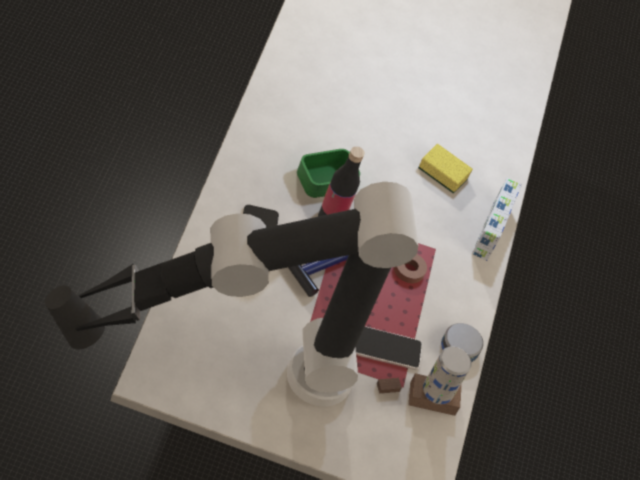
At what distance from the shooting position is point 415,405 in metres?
3.00

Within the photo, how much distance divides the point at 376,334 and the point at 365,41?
857 mm

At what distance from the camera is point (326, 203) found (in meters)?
3.17

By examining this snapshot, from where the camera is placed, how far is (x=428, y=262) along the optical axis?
3.23 m

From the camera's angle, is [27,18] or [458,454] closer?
[458,454]

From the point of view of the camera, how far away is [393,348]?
3062mm

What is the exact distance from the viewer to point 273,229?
261.8 centimetres

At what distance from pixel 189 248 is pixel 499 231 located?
0.68 meters

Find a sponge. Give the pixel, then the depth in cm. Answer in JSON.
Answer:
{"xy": [445, 168], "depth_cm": 335.6}

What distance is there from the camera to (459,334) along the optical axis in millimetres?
3091

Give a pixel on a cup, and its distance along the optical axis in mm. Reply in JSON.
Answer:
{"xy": [73, 317], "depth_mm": 2701}

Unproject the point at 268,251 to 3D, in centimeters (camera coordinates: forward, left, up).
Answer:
(260.6, 9.1, -2.0)

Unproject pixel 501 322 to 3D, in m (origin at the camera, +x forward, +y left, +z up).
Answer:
(4.040, -0.497, -0.226)

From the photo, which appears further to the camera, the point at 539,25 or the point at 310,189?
the point at 539,25

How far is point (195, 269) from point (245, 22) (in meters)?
1.98

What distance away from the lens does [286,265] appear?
2.62 meters

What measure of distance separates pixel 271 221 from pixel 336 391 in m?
0.45

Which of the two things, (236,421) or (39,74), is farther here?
(39,74)

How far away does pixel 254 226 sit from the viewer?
8.704 ft
